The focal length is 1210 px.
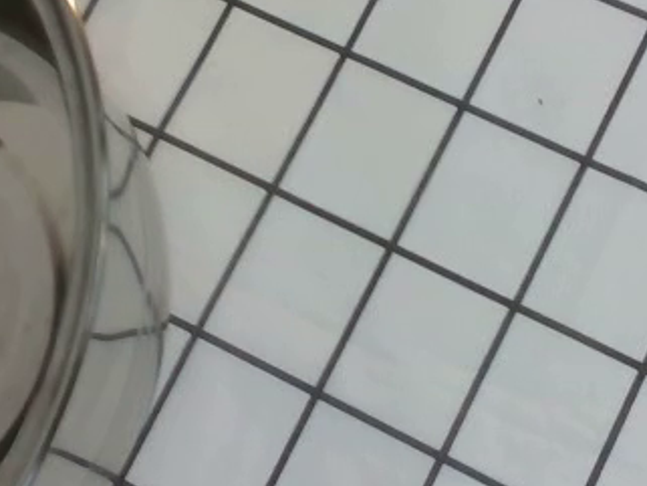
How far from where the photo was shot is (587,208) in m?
0.36

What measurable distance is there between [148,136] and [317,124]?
0.05 metres

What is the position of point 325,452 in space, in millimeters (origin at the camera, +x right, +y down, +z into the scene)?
(1, 61, 356)

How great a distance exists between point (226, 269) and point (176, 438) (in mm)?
53

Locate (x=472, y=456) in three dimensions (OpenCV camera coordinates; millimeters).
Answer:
(43, 62, 353)

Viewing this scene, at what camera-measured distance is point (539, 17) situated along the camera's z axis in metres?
0.38

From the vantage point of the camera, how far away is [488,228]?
36.5cm

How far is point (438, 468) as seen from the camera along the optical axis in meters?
0.35

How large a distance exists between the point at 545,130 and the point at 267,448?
0.13 m

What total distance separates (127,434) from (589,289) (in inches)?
5.57

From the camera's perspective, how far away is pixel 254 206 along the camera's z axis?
0.37m

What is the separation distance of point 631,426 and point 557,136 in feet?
0.29

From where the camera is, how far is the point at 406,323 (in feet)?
1.19

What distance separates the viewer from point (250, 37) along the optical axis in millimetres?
383

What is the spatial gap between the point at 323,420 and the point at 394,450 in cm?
2.2

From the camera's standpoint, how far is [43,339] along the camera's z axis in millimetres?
367

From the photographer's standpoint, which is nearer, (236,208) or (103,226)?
(103,226)

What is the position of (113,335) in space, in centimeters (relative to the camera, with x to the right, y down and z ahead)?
(-5.0, 2.2, 29.3)

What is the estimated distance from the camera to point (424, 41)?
37.8 centimetres

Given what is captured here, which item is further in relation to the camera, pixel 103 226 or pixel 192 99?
pixel 192 99

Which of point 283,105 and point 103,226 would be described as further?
point 283,105
